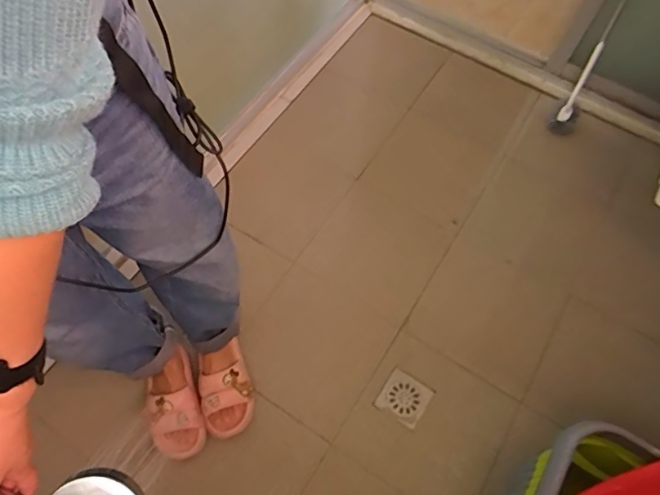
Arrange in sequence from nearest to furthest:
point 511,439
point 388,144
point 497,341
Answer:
1. point 511,439
2. point 497,341
3. point 388,144

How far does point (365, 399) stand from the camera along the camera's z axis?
106.5cm

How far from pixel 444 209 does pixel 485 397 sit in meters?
0.486

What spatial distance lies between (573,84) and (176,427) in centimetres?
139.8

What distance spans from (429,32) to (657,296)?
0.975 metres

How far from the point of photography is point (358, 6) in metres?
1.609

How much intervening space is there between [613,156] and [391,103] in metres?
0.648

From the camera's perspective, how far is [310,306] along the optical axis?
1.158m

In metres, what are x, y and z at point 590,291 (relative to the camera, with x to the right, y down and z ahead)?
(0.625, 0.105, 1.220)

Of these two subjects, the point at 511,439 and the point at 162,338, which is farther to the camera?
the point at 511,439

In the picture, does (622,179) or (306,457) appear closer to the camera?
(306,457)

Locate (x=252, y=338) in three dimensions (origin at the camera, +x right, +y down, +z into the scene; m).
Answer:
(-0.176, 0.207, 1.114)

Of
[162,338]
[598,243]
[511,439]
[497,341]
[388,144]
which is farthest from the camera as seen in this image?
[388,144]

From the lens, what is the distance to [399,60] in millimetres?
1546

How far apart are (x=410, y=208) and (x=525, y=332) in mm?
415

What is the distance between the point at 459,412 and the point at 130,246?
0.765 meters

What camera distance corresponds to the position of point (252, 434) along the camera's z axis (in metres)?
1.018

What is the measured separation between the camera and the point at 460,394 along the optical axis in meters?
1.073

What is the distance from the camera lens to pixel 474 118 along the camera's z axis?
1.509 m

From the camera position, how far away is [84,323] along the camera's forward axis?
701mm

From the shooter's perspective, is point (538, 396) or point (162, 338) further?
point (538, 396)

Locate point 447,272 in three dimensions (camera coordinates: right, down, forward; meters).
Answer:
(0.289, 0.062, 1.237)

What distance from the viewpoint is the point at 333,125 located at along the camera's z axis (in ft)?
4.732
